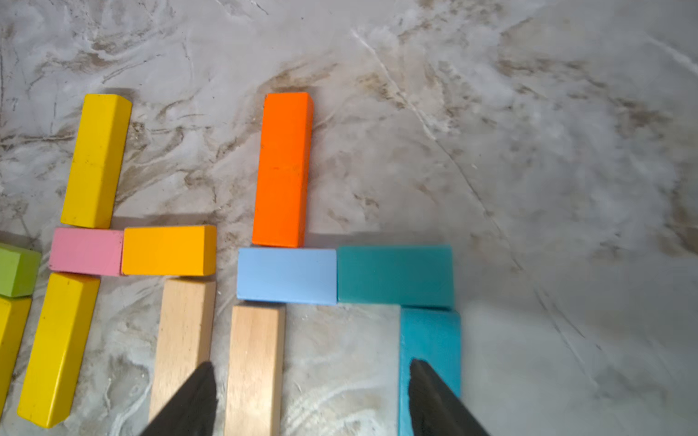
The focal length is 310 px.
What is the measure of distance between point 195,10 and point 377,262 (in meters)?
0.215

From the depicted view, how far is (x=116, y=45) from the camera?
0.219 meters

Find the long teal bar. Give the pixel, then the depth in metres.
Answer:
(428, 338), 0.166 metres

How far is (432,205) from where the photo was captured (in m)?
0.185

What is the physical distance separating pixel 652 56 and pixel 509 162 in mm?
87

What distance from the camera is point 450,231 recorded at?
0.601 ft

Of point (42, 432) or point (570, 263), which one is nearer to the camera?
point (570, 263)

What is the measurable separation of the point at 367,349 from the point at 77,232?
0.205 m

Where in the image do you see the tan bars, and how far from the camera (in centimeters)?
[256, 357], 17.4 centimeters

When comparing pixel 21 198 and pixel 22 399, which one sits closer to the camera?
pixel 22 399

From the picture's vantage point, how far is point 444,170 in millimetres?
186

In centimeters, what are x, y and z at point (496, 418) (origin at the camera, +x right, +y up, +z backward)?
(7.4, -9.5, -17.4)

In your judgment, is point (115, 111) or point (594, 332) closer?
point (594, 332)

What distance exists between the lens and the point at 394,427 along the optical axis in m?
0.178

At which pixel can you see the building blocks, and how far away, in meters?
[283, 166], 0.181 meters

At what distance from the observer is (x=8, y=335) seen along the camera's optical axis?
0.199 m

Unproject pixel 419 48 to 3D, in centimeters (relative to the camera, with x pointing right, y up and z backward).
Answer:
(4.2, 9.8, -19.2)

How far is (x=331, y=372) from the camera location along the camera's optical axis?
0.604 ft

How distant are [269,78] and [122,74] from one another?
0.402 feet

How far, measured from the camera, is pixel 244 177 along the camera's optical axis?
0.652 ft
